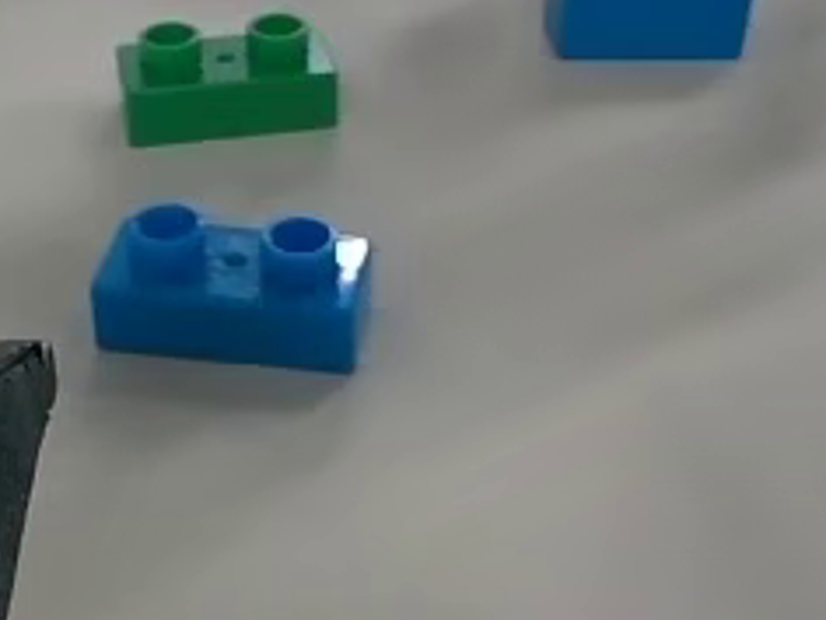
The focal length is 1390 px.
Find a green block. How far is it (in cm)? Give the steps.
Position in the image: (253, 82)
Edges: (122, 87), (335, 69)
Span in the image = sqrt((335 - 122)**2 + (87 - 69)**2) = 214 px
Physical span ~ 3.2 cm
Depth = focal length * physical span / span in the image = 1390 * 3.2 / 214 = 20.8 cm
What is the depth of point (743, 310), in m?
0.182
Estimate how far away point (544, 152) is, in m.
0.214
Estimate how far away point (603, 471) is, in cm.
15.7
